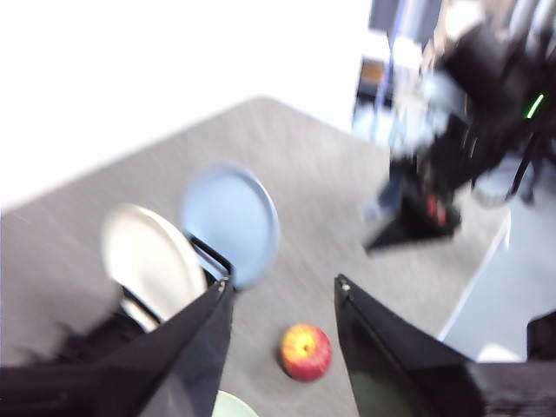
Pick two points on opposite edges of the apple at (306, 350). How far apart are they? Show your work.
Real span: about 7.7 cm
Endpoints: (306, 324), (306, 380)
Apparent span = 380 - 324 = 56 px
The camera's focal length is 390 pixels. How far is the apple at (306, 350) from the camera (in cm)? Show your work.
Depth = focal length * real span / apparent span = 390 * 7.7 / 56 = 53.6 cm
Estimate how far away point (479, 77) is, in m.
0.341
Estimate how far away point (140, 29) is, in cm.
84.1
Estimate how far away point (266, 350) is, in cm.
61.3
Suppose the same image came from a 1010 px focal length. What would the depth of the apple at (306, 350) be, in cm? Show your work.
Depth = focal length * real span / apparent span = 1010 * 7.7 / 56 = 138.9 cm
